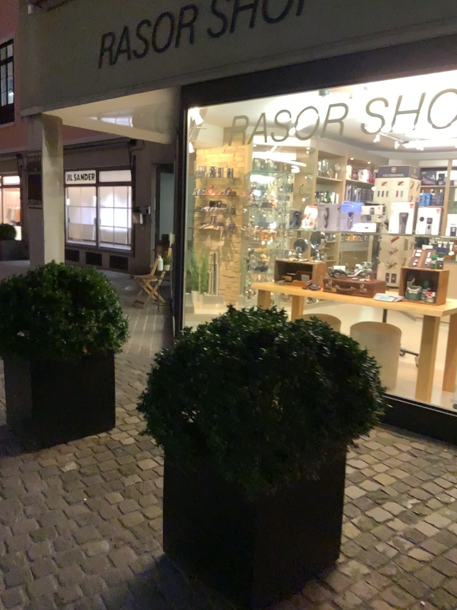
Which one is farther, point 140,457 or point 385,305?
point 385,305

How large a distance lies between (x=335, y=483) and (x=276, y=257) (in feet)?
10.1

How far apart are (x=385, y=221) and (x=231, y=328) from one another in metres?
3.09

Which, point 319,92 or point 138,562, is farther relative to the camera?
point 319,92

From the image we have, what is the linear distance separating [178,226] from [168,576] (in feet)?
10.3

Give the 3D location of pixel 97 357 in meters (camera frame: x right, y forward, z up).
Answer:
(-0.77, 2.98, -0.35)

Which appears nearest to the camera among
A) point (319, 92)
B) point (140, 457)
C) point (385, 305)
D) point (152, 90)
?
point (140, 457)

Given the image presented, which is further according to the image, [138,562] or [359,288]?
[359,288]

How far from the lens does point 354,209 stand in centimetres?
450

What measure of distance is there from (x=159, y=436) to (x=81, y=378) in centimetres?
149

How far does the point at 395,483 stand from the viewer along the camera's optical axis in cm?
255

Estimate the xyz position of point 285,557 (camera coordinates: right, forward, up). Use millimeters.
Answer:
(200, 1741, -893)

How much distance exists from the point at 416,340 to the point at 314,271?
1.09 metres

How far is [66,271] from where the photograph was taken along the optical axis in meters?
2.96

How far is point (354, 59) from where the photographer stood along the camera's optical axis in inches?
128

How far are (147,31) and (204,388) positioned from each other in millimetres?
3971

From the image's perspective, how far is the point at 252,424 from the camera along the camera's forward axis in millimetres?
1466

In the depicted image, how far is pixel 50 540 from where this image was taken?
6.71 feet

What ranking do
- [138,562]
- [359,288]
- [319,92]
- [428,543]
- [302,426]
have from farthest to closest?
[359,288]
[319,92]
[428,543]
[138,562]
[302,426]

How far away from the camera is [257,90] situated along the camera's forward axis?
377 centimetres

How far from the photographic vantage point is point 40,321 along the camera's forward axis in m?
2.73

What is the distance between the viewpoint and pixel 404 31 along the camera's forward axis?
301 centimetres

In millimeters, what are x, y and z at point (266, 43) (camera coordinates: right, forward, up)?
(280, 3631, 1834)
